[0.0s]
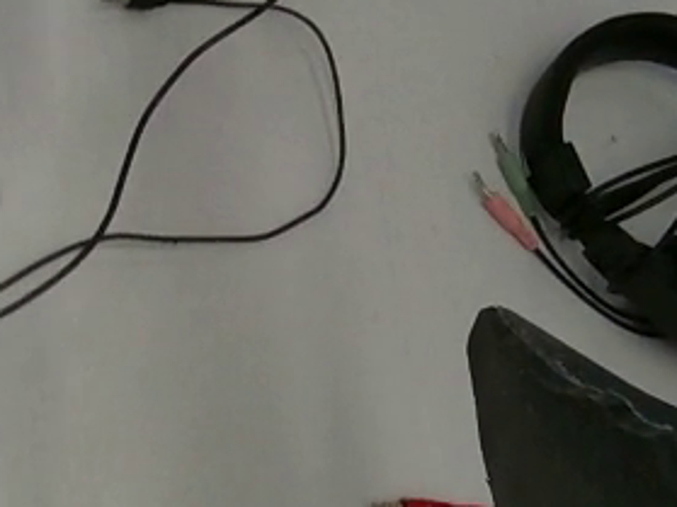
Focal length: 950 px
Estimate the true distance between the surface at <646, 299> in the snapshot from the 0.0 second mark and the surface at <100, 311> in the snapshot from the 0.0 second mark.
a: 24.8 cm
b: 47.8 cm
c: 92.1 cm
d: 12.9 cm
a
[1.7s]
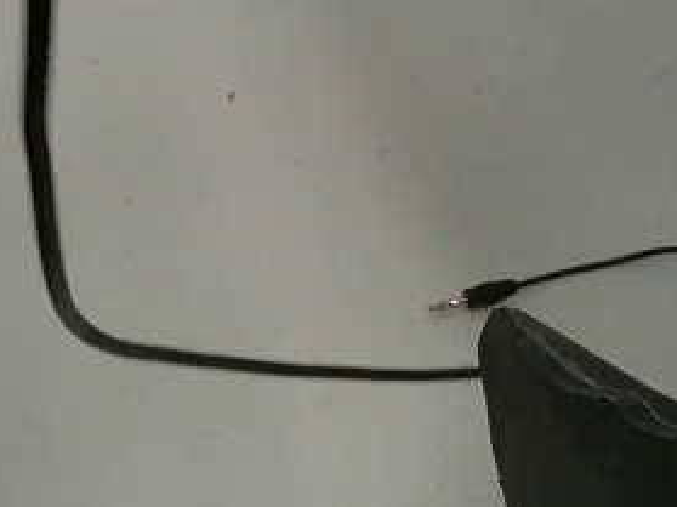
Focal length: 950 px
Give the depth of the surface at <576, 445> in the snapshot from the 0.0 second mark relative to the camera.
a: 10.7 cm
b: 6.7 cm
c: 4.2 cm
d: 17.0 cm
a
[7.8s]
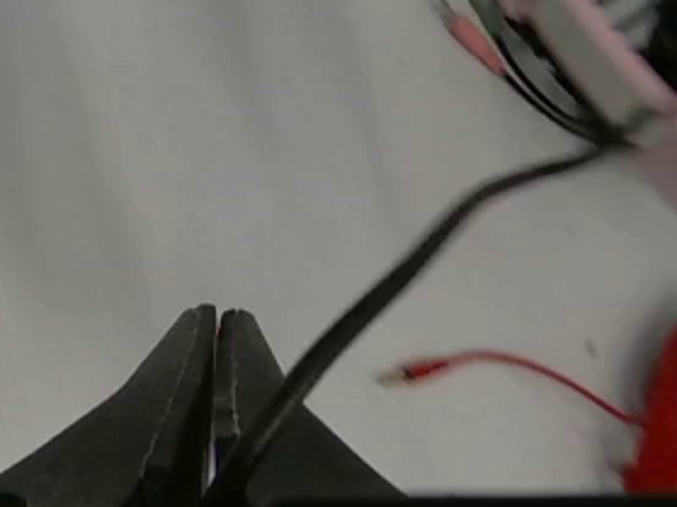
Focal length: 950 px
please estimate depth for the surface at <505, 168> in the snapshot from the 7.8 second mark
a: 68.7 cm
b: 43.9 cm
b
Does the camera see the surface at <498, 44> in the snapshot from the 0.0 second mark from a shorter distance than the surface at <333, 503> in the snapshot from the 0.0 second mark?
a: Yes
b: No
b
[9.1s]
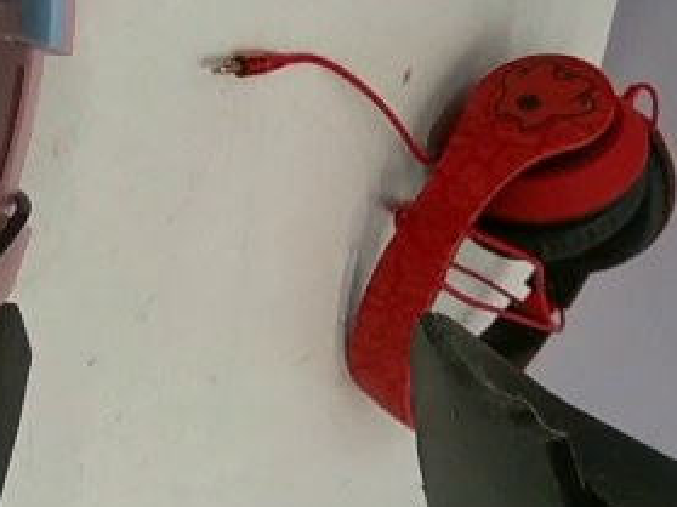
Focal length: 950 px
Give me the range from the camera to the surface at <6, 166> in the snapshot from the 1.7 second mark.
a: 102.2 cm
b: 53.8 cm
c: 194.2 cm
b
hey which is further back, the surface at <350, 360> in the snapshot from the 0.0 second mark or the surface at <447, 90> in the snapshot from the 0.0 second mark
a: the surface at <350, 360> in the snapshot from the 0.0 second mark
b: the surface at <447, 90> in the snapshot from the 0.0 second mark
b
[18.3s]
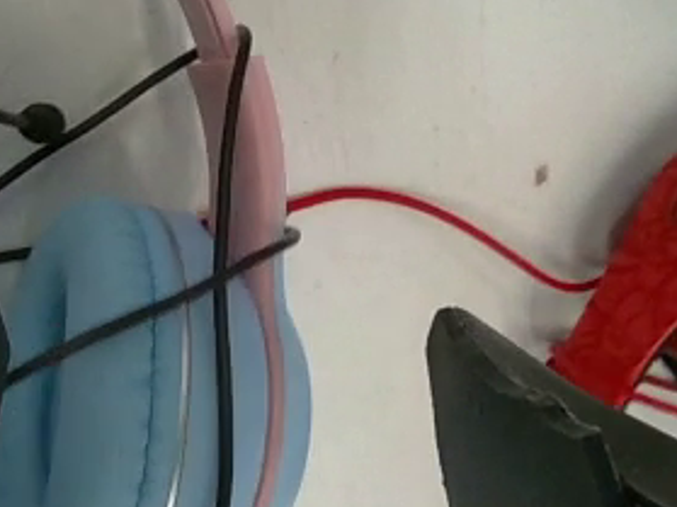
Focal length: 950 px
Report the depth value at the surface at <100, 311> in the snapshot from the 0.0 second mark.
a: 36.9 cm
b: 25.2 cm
a
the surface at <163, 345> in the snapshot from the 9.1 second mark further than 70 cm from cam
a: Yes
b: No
b
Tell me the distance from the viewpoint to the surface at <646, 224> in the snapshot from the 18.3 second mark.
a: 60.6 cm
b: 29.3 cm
b
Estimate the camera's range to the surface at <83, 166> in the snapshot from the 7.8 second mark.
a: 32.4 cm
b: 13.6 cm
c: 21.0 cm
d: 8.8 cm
a
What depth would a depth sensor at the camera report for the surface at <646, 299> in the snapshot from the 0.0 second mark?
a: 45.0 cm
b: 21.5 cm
a
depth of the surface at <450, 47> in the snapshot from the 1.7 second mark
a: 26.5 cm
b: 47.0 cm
b
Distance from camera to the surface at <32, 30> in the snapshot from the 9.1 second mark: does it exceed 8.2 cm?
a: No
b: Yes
b
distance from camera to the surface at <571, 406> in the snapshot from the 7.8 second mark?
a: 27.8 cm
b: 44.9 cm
b
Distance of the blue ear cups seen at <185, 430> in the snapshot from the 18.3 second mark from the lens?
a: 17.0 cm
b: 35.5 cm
a
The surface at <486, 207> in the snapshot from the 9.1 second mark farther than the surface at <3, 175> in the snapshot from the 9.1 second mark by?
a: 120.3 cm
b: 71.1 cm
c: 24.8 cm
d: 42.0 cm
c
